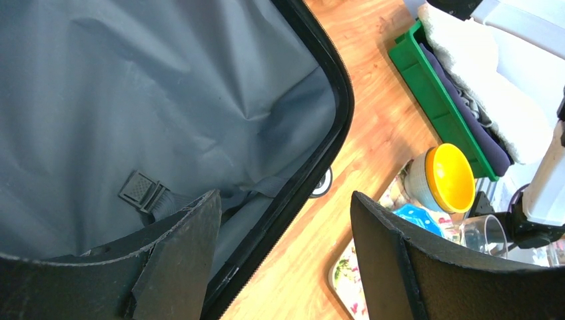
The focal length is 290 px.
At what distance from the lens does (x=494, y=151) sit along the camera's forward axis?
0.583 m

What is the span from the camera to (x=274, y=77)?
312mm

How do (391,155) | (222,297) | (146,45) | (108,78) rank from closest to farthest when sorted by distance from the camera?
(222,297) < (108,78) < (146,45) < (391,155)

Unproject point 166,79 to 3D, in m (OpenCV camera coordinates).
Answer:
(-0.119, -0.082, 0.281)

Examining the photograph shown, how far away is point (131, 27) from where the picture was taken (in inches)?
10.70

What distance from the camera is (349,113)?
28.1 cm

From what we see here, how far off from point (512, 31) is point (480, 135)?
0.329 metres

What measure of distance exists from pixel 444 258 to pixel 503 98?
26.11 inches

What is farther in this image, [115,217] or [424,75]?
[424,75]

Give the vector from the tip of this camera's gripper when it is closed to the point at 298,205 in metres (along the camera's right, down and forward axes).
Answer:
(0.009, 0.015, 0.067)

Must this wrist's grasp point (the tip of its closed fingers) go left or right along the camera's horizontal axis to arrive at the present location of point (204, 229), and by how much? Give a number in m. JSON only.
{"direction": "left", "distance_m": 0.033}

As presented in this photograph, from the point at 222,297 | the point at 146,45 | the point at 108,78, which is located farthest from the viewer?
the point at 146,45

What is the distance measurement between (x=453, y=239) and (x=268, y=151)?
39.4 centimetres

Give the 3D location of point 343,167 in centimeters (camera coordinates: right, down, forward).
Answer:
(8.3, 0.8, 43.1)

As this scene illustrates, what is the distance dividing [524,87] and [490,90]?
0.675 feet

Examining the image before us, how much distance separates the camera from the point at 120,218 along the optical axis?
0.224m

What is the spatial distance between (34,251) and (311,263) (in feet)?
0.874

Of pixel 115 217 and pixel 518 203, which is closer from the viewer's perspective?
pixel 115 217

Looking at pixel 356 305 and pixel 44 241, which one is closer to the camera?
pixel 44 241

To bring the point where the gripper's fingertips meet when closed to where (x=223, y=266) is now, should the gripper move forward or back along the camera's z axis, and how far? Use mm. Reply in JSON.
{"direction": "forward", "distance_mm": 39}

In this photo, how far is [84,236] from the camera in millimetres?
209

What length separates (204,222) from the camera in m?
0.118

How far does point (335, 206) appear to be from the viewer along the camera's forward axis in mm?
402

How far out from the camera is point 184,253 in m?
0.096

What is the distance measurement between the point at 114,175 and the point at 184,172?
57mm

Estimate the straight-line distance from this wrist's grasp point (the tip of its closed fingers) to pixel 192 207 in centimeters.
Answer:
4.9

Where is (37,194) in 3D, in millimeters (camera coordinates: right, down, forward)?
(-176, 22, 200)
